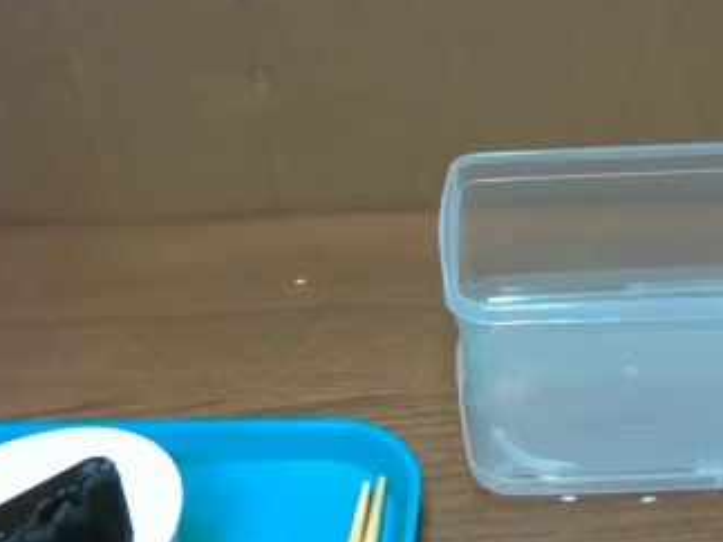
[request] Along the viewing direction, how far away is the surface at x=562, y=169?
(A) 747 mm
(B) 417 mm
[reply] B
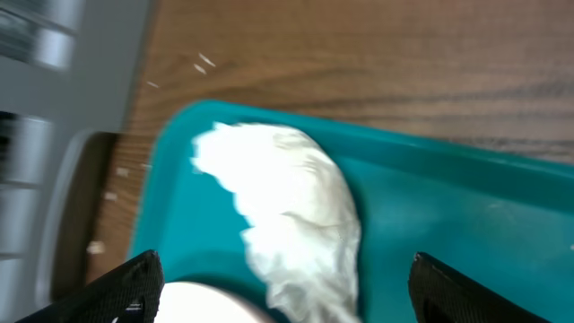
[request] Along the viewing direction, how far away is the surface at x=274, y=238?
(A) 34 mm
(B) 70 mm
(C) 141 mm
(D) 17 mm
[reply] C
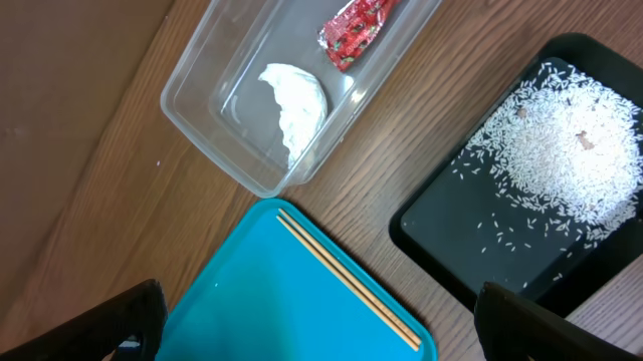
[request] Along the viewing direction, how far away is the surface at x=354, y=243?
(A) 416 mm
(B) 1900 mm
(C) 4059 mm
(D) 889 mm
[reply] A
